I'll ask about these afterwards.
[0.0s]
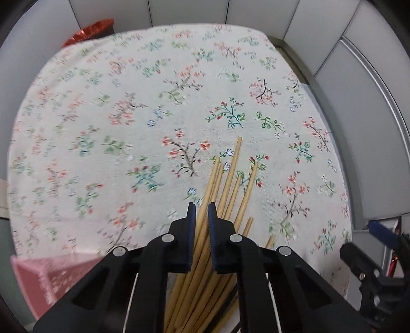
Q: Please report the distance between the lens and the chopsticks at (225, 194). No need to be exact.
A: 16cm.
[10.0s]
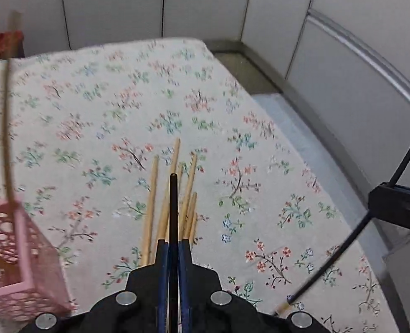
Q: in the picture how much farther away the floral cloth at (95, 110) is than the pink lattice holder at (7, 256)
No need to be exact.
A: About 18cm.
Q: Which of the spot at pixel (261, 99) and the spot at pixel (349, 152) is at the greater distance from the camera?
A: The spot at pixel (261, 99) is the more distant one.
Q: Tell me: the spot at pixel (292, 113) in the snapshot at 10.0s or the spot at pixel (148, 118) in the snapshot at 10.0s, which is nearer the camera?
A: The spot at pixel (148, 118) in the snapshot at 10.0s, by the look of it.
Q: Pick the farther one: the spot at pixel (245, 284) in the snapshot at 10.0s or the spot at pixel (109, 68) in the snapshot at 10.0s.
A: I think the spot at pixel (109, 68) in the snapshot at 10.0s.
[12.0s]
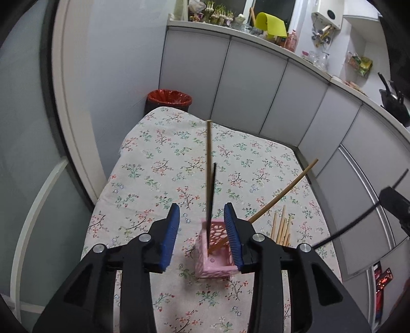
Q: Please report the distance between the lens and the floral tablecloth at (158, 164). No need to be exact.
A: That's 40cm.
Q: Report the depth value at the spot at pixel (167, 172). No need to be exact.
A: I'd estimate 39cm.
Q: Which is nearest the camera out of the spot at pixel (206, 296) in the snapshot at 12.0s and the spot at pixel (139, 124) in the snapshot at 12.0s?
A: Looks like the spot at pixel (206, 296) in the snapshot at 12.0s.
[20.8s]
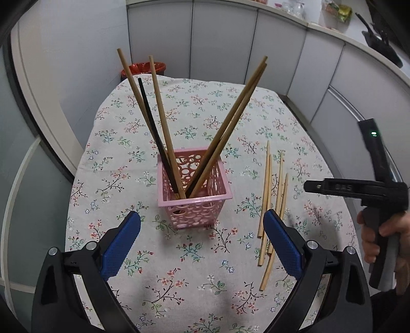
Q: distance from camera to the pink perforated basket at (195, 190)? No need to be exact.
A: About 21cm from the camera.
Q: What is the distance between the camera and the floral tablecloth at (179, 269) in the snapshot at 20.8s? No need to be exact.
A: About 20cm from the camera.
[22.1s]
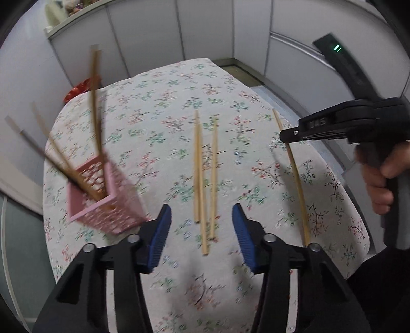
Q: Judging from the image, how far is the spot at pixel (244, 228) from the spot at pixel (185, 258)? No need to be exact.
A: They're about 15cm apart.
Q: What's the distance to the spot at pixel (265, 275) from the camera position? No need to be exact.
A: Somewhere near 5cm.
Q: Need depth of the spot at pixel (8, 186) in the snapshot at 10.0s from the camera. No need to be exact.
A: Its depth is about 14cm.
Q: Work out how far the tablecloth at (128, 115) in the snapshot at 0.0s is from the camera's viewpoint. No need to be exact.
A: 19cm from the camera.
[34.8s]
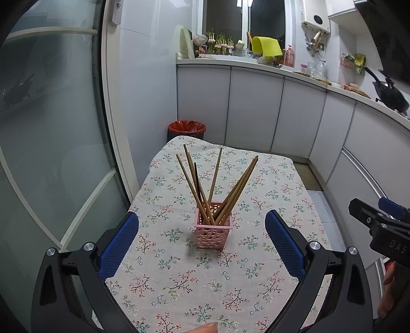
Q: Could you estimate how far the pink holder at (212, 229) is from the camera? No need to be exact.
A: The camera is 31cm from the pink holder at (212, 229).
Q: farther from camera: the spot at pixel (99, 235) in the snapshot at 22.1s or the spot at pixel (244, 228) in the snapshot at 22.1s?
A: The spot at pixel (99, 235) in the snapshot at 22.1s.
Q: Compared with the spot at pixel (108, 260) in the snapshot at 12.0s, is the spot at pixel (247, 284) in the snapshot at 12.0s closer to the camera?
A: no
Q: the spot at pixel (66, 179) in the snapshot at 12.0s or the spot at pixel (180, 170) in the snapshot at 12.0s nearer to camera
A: The spot at pixel (66, 179) in the snapshot at 12.0s, by the look of it.
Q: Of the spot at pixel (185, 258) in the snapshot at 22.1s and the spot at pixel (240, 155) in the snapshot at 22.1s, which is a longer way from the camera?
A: I'd go with the spot at pixel (240, 155) in the snapshot at 22.1s.
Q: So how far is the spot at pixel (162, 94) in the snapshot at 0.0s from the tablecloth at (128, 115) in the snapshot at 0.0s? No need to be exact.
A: Estimated: 5cm.
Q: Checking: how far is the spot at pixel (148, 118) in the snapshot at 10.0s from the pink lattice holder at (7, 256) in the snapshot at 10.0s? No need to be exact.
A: About 27cm apart.
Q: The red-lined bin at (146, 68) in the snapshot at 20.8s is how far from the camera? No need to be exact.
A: Roughly 79cm from the viewpoint.
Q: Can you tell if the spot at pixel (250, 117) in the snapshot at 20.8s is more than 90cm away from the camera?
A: no
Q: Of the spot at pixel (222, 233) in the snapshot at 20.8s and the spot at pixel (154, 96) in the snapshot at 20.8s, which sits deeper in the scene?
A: The spot at pixel (154, 96) in the snapshot at 20.8s is more distant.
